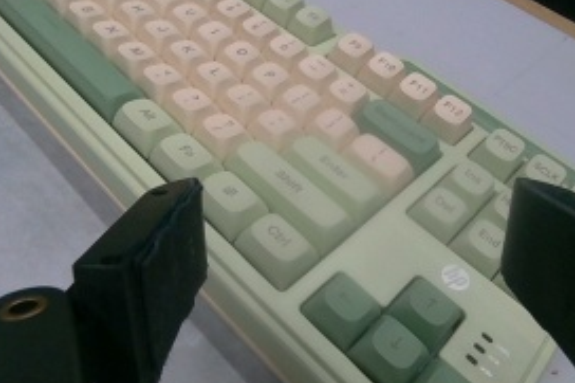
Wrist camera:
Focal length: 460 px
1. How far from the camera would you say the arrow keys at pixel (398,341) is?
around 5.2 inches
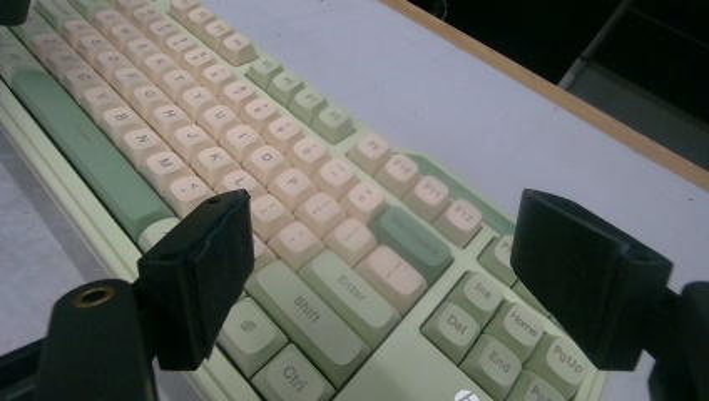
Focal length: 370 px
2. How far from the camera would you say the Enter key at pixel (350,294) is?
around 5.5 inches
